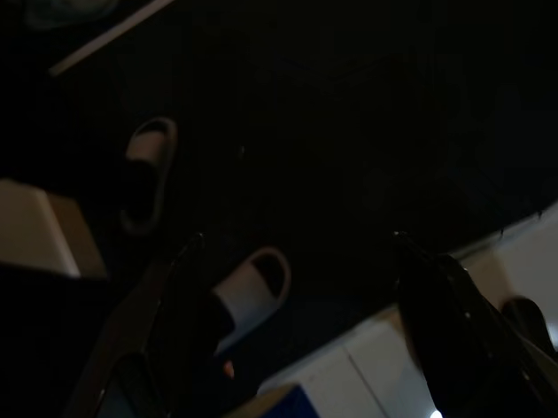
The estimated depth of pixel (x=353, y=399) from the camera is 26.1 in.
The depth at pixel (x=108, y=248) is 32.1 in.
Between pixel (x=143, y=344) and pixel (x=155, y=156), the one lying at greater depth is pixel (x=155, y=156).
The direct distance between pixel (x=155, y=156) and pixel (x=143, y=344) works out to 30.8 in.
Measured from the camera, pixel (x=251, y=271) is 25.7 in away.
From pixel (x=251, y=271) to pixel (x=545, y=295) it is 21.3 in.
